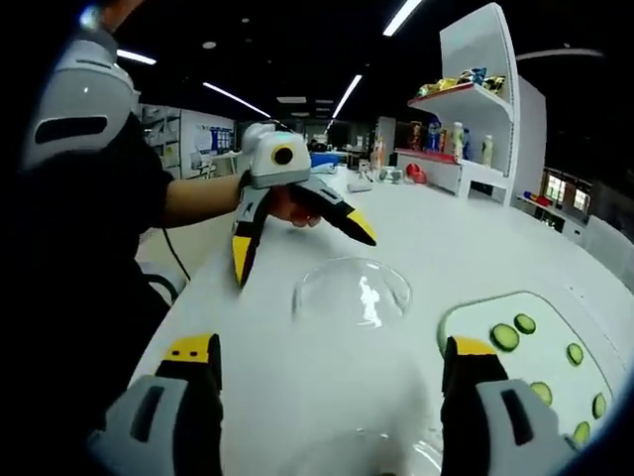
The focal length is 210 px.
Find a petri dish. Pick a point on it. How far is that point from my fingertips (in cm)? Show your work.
Where the fingertips would meet: at (346, 324), depth ≈ 12.8 cm
Petri dish: at (349, 292), depth ≈ 20.5 cm
Ahead = object depth - fingertip depth = 20.5 - 12.8 = 7.7 cm
Right of the fingertips ≈ 0.9 cm
Down from the fingertips ≈ -0.2 cm
Distance = sqrt(ahead^2 + right^2 + down^2) = sqrt(7.7^2 + 0.9^2 + (-0.2)^2) = 7.8 cm
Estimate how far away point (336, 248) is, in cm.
29.0
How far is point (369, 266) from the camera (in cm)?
25.1
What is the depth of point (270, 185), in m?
0.258
